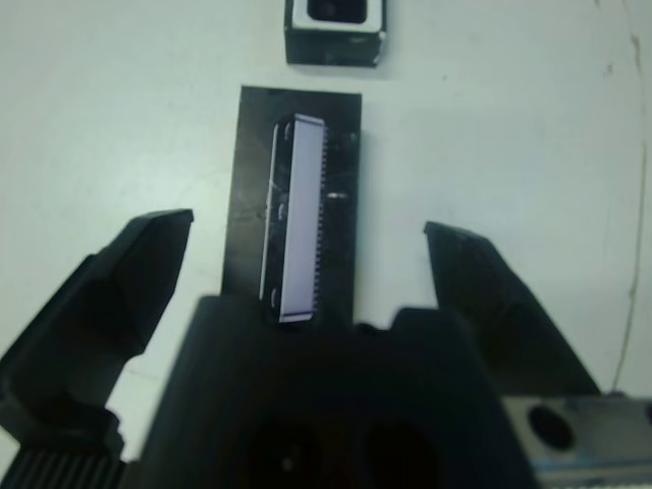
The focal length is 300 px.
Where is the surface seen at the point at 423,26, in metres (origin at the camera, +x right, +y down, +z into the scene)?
(0.064, -0.122, 0.166)

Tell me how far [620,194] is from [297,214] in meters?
0.172

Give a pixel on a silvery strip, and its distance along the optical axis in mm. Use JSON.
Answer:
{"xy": [299, 213], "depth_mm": 124}

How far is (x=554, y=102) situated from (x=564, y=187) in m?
0.049

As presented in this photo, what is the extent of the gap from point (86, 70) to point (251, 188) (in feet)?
0.410

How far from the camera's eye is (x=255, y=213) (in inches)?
4.86

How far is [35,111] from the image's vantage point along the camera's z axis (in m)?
0.156

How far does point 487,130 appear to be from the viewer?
15.8cm

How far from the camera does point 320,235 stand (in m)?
0.123

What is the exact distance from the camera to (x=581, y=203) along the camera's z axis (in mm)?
153

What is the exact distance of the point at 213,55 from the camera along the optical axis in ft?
0.532

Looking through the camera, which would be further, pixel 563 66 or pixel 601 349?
pixel 563 66

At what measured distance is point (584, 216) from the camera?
0.152 metres

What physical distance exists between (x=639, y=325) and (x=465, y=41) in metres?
0.174

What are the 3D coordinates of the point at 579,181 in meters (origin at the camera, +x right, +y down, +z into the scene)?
(0.141, -0.034, 0.155)

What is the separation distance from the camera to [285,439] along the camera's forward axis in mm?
40
